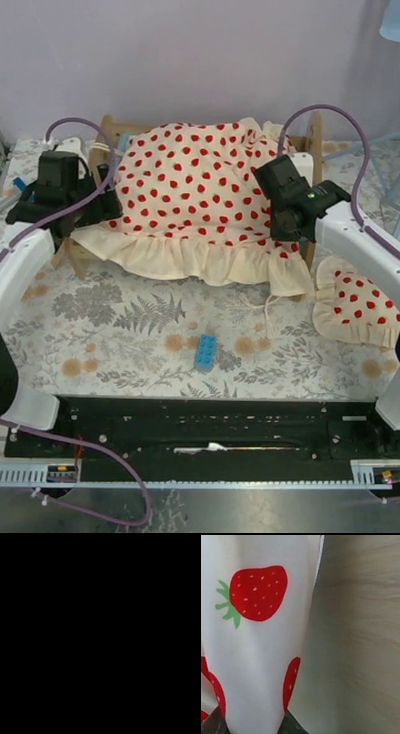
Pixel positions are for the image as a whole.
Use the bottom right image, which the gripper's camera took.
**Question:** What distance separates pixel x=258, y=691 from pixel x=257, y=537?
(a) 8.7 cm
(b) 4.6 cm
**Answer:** (b) 4.6 cm

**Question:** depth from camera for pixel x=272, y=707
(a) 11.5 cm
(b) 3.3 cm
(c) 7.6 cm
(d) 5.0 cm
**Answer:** (a) 11.5 cm

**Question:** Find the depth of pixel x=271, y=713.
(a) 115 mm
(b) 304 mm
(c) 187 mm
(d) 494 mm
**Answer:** (a) 115 mm

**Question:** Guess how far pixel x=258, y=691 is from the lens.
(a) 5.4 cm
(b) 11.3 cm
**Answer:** (b) 11.3 cm

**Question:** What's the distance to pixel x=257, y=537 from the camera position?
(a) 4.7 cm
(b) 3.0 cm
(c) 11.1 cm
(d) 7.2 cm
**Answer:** (c) 11.1 cm

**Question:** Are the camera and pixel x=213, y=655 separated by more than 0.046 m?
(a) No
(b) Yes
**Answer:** (b) Yes

